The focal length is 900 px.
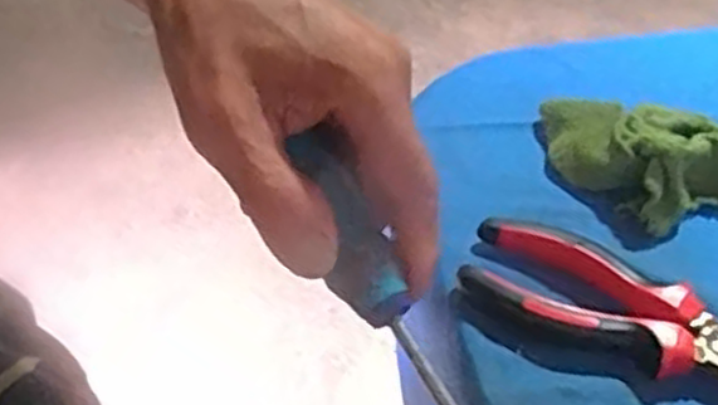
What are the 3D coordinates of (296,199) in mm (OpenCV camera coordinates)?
(-22, -1, 309)

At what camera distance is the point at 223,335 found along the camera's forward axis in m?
1.186

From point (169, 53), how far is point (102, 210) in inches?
42.46

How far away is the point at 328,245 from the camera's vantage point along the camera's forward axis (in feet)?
1.029

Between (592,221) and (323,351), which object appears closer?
(592,221)

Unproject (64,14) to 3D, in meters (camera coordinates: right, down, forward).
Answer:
(-0.564, -0.359, 1.713)

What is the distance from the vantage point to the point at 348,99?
1.005 feet

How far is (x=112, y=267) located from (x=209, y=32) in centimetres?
100.6

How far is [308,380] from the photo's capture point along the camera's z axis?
3.747ft

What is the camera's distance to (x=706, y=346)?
389mm

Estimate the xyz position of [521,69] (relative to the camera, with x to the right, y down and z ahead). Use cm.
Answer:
(9.7, -7.9, 54.5)

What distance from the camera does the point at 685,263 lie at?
17.41 inches

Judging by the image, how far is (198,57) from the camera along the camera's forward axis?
0.996 ft

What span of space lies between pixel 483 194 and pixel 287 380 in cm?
72.5

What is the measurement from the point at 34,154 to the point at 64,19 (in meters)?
0.400

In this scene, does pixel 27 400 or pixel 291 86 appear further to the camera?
pixel 27 400

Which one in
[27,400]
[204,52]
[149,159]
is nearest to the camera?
[204,52]

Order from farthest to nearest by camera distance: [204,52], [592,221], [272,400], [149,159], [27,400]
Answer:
[149,159] > [272,400] > [592,221] > [27,400] > [204,52]

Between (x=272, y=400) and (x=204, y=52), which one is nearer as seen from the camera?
(x=204, y=52)

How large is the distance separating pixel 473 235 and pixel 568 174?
68 mm

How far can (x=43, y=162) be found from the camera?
4.578 feet

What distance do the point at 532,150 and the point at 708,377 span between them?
161 millimetres

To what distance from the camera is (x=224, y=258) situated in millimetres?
1291
